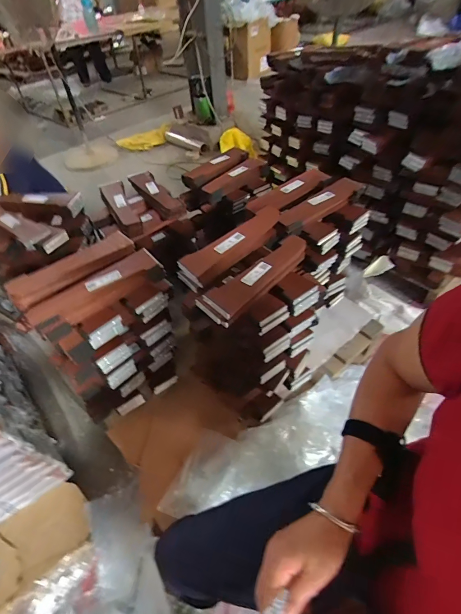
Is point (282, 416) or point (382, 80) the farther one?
point (382, 80)

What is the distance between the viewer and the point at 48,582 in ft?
2.621

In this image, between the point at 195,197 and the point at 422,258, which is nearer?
the point at 195,197

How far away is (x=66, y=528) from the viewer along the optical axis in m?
0.879

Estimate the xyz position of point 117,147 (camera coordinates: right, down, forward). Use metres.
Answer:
(-0.743, -1.053, 2.202)

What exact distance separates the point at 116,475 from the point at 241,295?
733mm

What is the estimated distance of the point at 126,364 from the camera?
2.794 ft

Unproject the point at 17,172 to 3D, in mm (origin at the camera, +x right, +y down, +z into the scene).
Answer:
(-800, -505, 1251)

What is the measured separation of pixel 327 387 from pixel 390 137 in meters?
0.855

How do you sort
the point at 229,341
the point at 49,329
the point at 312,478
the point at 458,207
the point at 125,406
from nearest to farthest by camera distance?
1. the point at 312,478
2. the point at 49,329
3. the point at 229,341
4. the point at 125,406
5. the point at 458,207

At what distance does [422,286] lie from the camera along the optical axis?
51.39 inches

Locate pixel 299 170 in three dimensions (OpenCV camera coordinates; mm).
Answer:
(309, -612, 1490)

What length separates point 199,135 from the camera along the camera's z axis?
213.9 cm

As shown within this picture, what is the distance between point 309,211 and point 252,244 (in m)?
0.208

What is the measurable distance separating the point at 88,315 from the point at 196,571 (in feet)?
1.681

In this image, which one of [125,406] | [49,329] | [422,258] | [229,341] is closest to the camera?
[49,329]

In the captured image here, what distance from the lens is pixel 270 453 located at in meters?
0.916

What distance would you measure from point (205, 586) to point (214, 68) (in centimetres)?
244.3

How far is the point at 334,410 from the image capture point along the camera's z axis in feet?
3.276

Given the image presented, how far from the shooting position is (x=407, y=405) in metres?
0.404

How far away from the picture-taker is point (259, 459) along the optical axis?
2.983ft

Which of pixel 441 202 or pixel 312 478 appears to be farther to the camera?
pixel 441 202

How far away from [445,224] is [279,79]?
850 mm
